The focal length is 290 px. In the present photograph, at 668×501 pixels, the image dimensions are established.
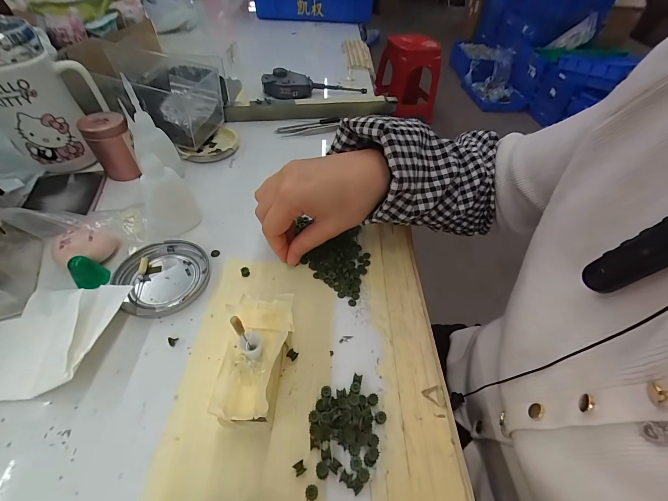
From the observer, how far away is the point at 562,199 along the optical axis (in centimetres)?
22.4

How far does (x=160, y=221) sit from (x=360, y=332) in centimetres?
21.7

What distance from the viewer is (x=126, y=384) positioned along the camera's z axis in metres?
0.213

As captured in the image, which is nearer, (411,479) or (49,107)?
(411,479)

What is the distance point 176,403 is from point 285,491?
3.68 inches

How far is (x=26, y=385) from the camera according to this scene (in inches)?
7.97

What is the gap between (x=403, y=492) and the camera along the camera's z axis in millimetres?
180

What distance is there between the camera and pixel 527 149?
11.42 inches

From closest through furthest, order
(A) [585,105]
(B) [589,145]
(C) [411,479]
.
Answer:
(C) [411,479], (B) [589,145], (A) [585,105]

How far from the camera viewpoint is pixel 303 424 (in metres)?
0.200

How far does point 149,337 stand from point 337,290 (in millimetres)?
160

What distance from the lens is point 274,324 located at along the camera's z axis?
21.1 cm

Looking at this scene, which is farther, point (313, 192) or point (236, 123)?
point (236, 123)

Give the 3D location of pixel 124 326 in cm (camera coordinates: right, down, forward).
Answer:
(-16.7, 6.1, 23.3)

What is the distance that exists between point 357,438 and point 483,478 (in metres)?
0.163

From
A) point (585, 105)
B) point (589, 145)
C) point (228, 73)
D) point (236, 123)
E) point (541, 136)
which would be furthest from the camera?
point (585, 105)

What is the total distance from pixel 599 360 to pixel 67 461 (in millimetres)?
327

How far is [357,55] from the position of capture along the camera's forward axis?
0.692m

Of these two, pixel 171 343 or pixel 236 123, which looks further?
pixel 236 123

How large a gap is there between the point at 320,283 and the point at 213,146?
0.905 feet

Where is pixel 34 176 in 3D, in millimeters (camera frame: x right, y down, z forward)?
(-348, -86, 340)

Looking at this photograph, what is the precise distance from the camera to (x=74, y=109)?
339 millimetres

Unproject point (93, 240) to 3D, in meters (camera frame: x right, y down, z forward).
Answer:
(-0.214, -0.009, 0.260)
